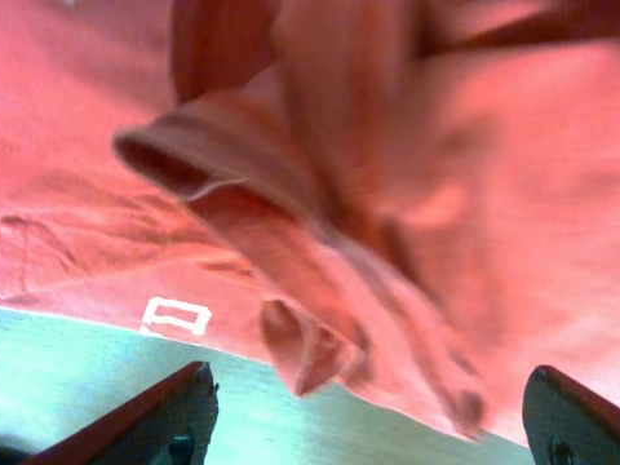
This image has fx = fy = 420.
How do I reposition the tool tip sideways and up or down so it's aimed at the fabric @ (486, 169), in mm?

42 mm to the right; 28 mm up

Tell me how much farther the gripper must advance to line up with the fabric @ (486, 169). Report lengths in mm.

around 75 mm

